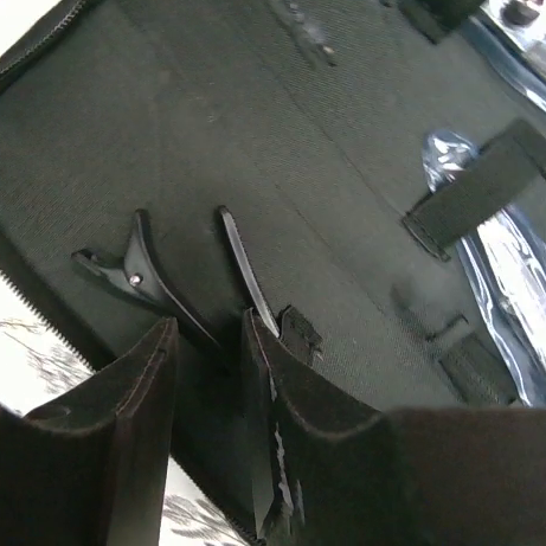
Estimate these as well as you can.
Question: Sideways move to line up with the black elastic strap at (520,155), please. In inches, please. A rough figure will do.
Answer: 4 inches to the right

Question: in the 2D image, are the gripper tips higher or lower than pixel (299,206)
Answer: Lower

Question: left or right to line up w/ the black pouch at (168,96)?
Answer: Left

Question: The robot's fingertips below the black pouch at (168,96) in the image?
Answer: Yes

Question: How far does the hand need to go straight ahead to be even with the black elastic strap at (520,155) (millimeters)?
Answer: Around 40 millimeters

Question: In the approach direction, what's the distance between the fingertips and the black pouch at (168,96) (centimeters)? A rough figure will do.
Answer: Around 6 centimeters

